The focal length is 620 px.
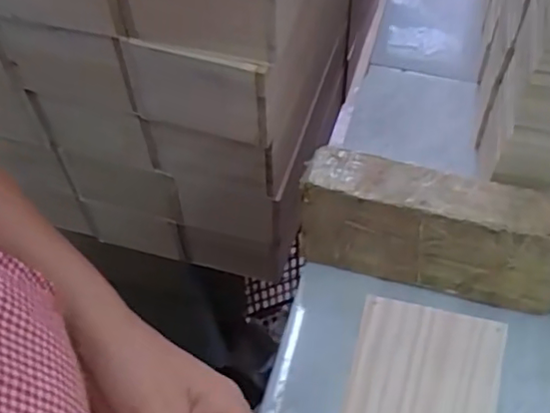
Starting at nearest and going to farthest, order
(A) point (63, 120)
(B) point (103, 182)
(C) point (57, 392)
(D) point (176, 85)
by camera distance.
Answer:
1. (C) point (57, 392)
2. (D) point (176, 85)
3. (A) point (63, 120)
4. (B) point (103, 182)

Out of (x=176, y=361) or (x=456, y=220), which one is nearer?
(x=176, y=361)

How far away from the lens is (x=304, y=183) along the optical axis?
1.498ft

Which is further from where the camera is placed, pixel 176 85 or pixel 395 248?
pixel 176 85

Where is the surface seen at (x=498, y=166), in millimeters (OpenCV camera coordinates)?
(176, -32, 474)

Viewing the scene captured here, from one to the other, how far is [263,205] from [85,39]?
0.241 meters

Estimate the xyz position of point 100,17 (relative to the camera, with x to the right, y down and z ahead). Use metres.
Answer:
(-0.138, -0.150, 0.506)

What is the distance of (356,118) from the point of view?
2.229ft

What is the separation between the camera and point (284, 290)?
1.223m

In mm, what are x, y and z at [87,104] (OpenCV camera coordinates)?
(-177, -97, 603)

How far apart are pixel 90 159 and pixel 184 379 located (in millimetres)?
395

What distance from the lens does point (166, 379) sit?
34.3 centimetres

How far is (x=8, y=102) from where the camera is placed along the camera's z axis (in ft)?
2.114

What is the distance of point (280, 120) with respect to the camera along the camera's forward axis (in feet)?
2.759

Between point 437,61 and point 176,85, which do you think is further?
point 437,61

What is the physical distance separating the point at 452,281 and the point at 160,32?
306 millimetres

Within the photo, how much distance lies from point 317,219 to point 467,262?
0.119 meters

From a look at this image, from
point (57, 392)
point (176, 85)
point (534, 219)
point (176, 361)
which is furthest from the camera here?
point (176, 85)

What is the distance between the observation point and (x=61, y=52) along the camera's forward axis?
54.8 centimetres

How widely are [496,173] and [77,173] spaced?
463 millimetres

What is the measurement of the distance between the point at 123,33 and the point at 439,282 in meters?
0.326

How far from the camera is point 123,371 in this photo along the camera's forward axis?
1.109 ft

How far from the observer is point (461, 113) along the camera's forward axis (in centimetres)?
62.9
